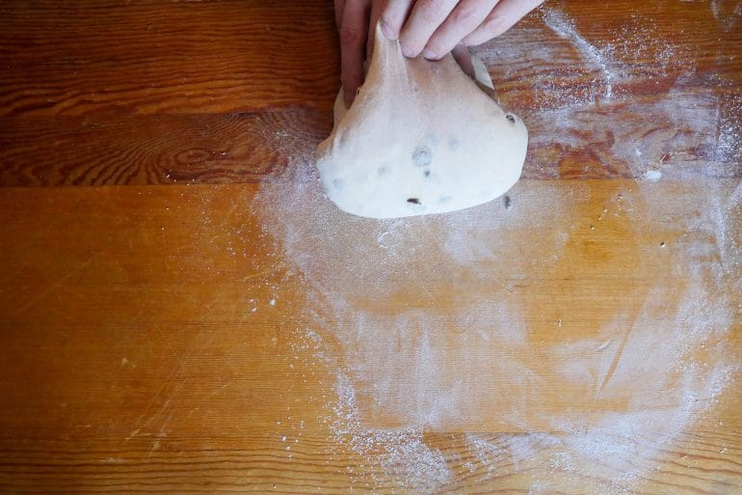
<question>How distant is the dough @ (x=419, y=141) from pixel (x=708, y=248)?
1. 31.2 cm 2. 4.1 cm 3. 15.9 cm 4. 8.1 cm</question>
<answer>1</answer>
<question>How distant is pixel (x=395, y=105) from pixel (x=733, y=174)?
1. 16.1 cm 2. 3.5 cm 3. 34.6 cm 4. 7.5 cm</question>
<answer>3</answer>
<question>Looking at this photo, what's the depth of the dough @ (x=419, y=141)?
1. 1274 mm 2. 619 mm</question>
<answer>2</answer>
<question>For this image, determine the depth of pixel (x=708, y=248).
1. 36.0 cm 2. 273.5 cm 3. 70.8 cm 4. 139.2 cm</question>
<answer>3</answer>
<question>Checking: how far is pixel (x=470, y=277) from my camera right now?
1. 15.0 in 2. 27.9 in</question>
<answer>2</answer>
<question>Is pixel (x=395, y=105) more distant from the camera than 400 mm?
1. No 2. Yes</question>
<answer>2</answer>
